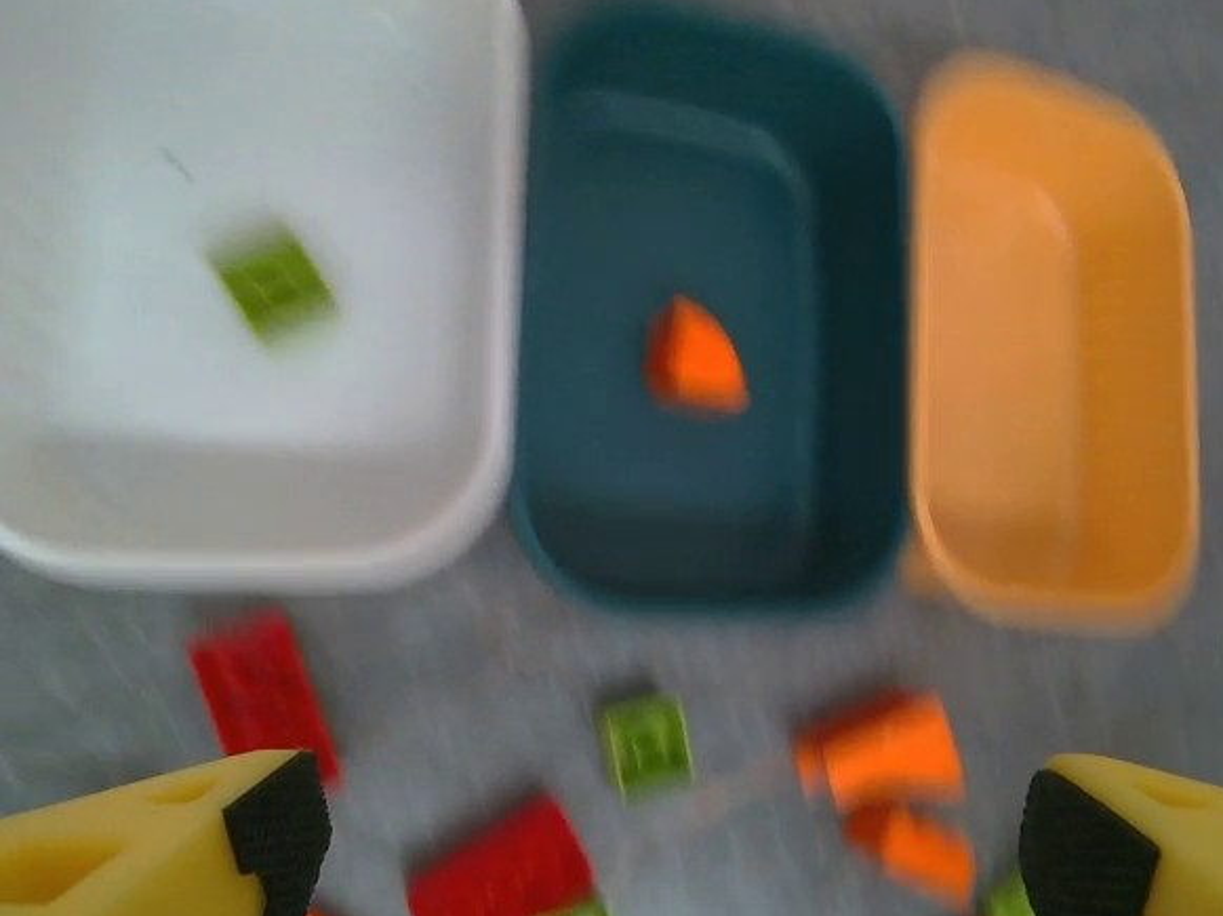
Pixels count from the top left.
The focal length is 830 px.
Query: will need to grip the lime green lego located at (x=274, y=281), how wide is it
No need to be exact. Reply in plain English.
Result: My estimate is 30 mm.
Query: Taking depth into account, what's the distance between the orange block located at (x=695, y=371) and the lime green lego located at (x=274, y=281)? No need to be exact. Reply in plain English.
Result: That's roughly 163 mm.
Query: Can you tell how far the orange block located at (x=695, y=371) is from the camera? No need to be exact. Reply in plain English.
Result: Roughly 341 mm from the viewpoint.
